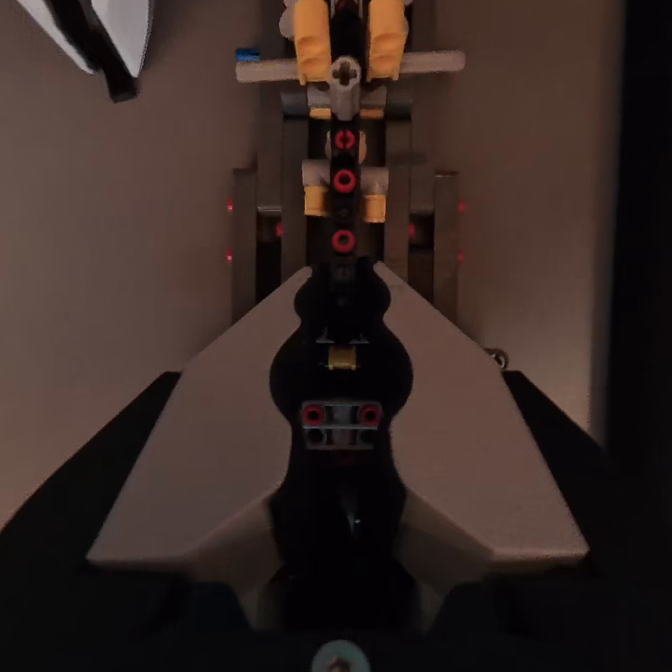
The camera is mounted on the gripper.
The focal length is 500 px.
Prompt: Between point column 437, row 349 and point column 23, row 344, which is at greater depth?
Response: point column 23, row 344

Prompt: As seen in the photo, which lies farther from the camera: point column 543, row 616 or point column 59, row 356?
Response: point column 59, row 356

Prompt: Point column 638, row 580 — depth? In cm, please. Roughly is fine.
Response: 6 centimeters

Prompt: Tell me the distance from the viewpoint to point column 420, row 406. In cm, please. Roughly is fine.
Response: 9 centimeters

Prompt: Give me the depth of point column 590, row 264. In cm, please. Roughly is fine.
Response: 16 centimeters

